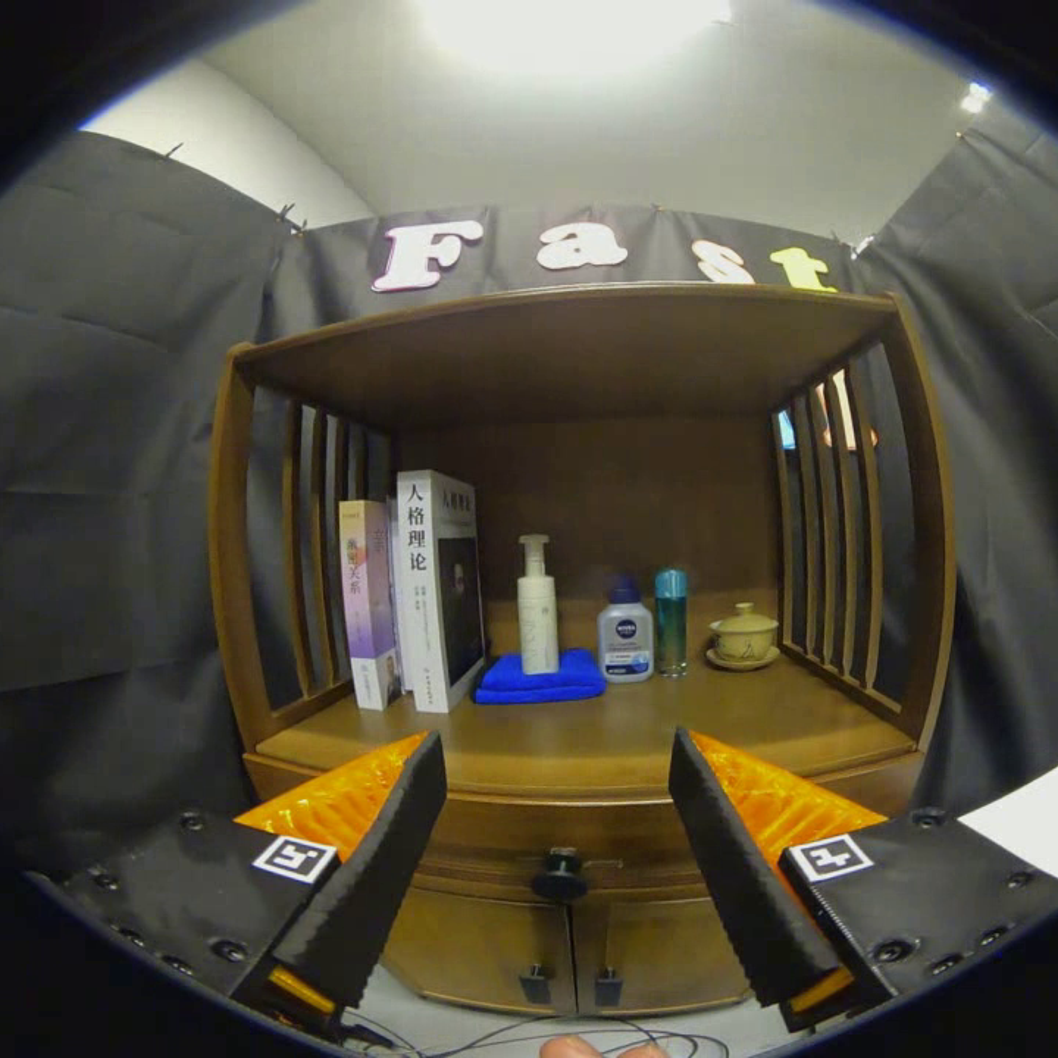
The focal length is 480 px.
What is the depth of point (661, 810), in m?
0.271
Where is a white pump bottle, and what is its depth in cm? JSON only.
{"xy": [532, 585], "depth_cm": 53.2}
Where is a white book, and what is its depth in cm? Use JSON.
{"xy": [441, 592], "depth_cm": 45.2}
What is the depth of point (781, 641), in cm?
59.0
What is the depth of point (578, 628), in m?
0.633
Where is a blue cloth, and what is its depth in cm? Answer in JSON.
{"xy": [578, 681], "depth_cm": 47.8}
